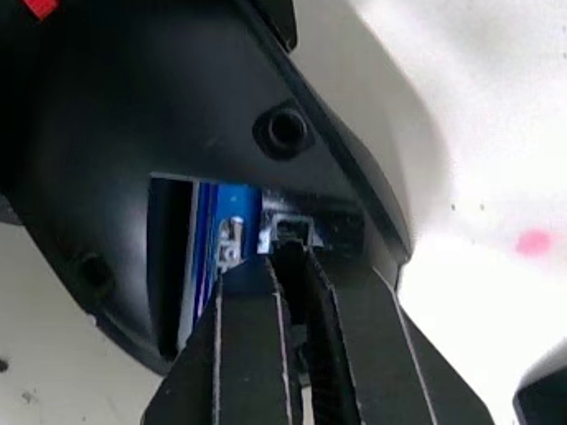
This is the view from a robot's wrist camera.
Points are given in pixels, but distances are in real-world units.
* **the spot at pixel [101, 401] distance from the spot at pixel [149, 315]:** 45 mm
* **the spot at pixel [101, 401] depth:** 141 mm
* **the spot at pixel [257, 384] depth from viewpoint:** 66 mm
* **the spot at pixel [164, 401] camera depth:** 66 mm
